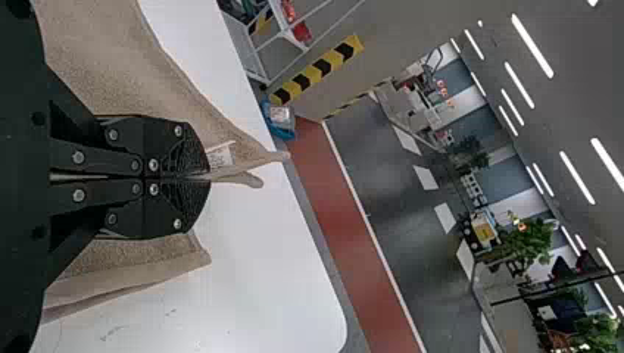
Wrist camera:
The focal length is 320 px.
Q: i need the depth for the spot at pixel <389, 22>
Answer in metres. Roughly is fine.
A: Around 2.05 m.
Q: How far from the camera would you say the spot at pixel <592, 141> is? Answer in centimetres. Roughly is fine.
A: The spot at pixel <592, 141> sits about 500 cm away.
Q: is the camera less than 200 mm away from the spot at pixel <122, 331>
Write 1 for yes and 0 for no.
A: 0
